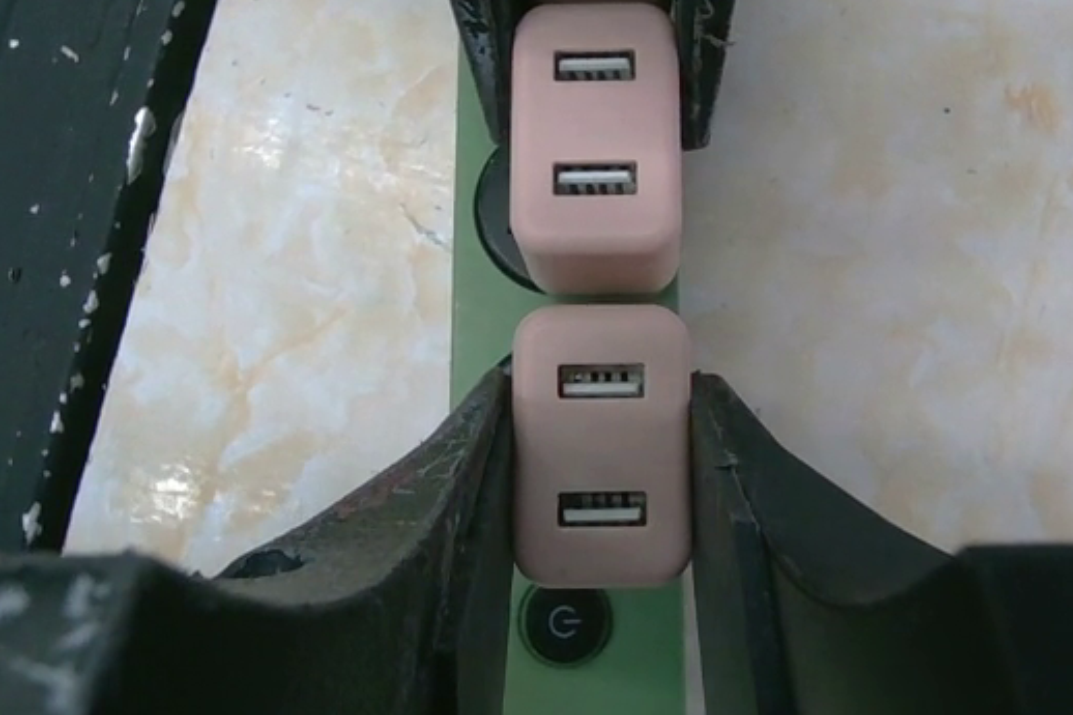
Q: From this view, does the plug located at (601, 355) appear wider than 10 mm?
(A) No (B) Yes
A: B
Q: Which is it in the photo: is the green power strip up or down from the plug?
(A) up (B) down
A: B
